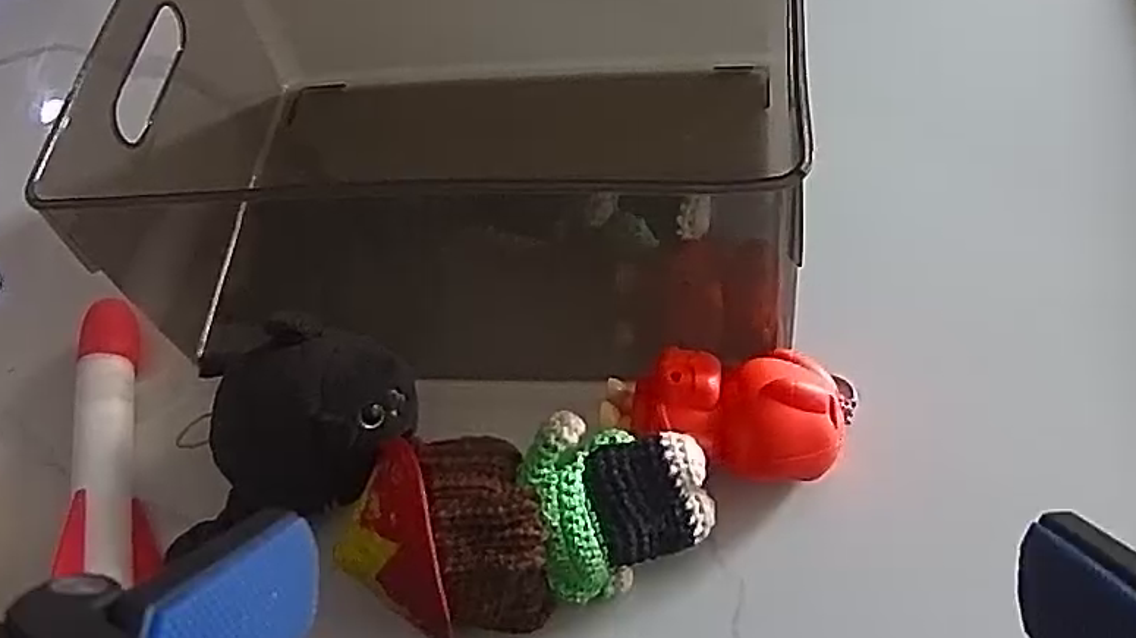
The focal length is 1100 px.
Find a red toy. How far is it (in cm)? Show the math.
Position in the image: (771, 418)
Edges: (648, 374), (843, 439)
Apparent size = √((843 - 648)² + (439 - 374)²) = 206 px
True size ≈ 7.7 cm
Distance = focal length × true size / apparent size = 1100 × 7.7 / 206 = 41.1 cm
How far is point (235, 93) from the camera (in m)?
0.523
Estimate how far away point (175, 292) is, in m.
0.420
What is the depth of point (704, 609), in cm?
40.2
